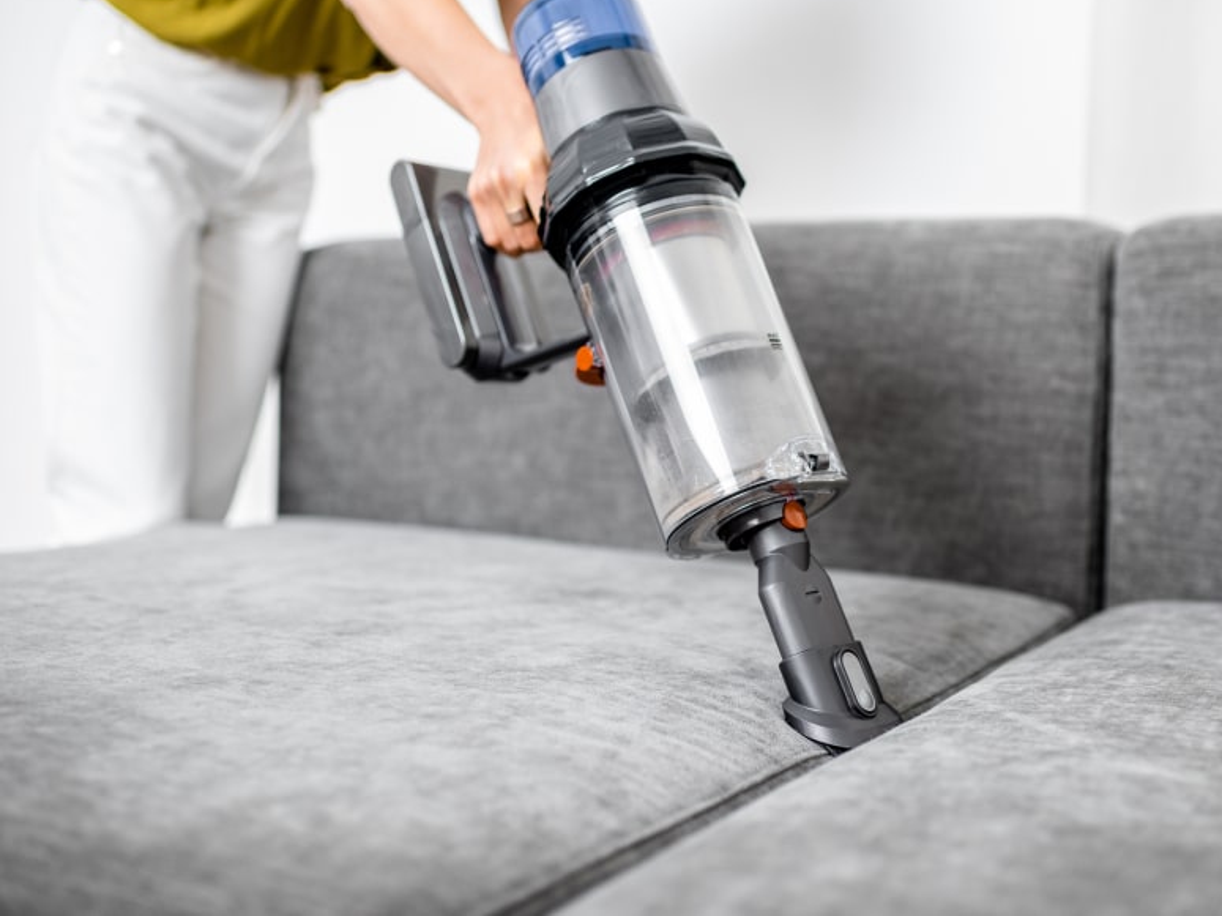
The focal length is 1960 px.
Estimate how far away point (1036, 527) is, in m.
1.784
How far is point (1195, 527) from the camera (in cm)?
170.7
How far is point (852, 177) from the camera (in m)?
2.314
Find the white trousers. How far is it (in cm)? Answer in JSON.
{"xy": [160, 271], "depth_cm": 202.4}
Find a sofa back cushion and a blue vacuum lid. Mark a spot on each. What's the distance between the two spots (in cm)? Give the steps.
Sofa back cushion: pixel (874, 347), depth ~ 185.5 cm
Blue vacuum lid: pixel (576, 27), depth ~ 140.2 cm
Offset across the image ~ 32.4 cm
Depth offset = 185.5 - 140.2 = 45.3 cm
Total distance = sqrt(offset across the image**2 + depth offset**2) = sqrt(32.4**2 + 45.3**2) = 55.7 cm
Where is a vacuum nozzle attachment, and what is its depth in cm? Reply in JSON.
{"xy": [811, 636], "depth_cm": 130.9}
